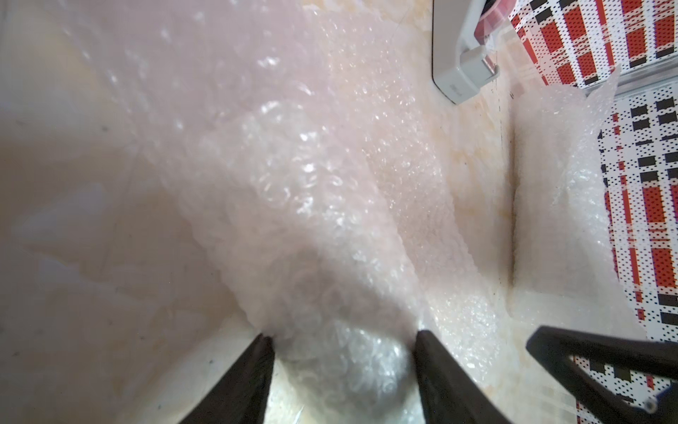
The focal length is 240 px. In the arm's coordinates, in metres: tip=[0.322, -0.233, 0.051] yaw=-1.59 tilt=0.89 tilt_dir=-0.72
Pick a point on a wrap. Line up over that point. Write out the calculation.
Wrap: at (349, 366)
Spot straight below the gripper: (342, 344)
Error right in the image ≈ -0.007 m, after correcting for the viewing angle (in raw pixels, the point is right of the landing spot)
Error up in the image ≈ -0.002 m
Image right, in the arm's axes = (cos(yaw), sin(yaw)) = (cos(-1.59), sin(-1.59)) = (-0.019, -1.000)
Image up, in the arm's axes = (-sin(yaw), cos(yaw)) = (1.000, -0.019)
Move = error right × image right + error up × image up = -0.007 × (-0.019, -1.000) + (-0.002) × (1.000, -0.019) = (-0.002, 0.007) m
Target = tip + move = (0.322, -0.233) + (-0.002, 0.007) = (0.320, -0.226) m
Distance to move = √((-0.002)² + 0.007²) = 0.007 m
Lined up before the move (within 0.02 m)? 0.007 < 0.02, so yes
